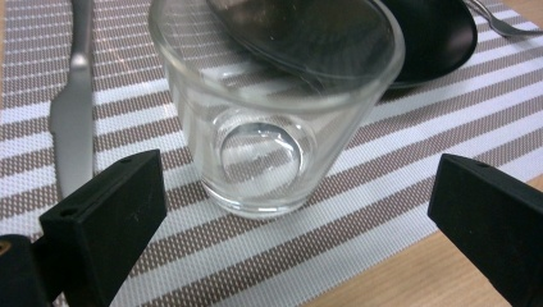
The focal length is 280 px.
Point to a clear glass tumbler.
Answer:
(272, 122)

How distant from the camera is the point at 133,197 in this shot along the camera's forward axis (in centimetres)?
7.3

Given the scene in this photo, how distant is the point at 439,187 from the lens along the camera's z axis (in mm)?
89

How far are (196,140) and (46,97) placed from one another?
92 millimetres

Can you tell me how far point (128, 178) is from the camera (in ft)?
0.233

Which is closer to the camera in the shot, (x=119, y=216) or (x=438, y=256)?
(x=119, y=216)

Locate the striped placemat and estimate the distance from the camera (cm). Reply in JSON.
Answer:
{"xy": [416, 128], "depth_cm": 18.0}

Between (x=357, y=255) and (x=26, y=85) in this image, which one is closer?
(x=357, y=255)

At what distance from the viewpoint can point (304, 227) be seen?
13.5 cm

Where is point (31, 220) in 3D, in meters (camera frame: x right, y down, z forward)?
(-0.106, 0.030, 0.122)

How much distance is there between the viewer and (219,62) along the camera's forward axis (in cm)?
19.3

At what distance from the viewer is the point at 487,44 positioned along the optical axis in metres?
0.249

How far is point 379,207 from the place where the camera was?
146mm

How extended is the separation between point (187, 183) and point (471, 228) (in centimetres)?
11.7

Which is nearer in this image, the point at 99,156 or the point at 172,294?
the point at 172,294

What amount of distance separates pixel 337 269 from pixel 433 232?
5.7 centimetres

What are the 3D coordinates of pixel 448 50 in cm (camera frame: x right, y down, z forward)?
(13.1, -7.5, 20.1)

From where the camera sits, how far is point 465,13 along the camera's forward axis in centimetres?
21.9

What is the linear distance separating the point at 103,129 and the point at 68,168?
0.027 m
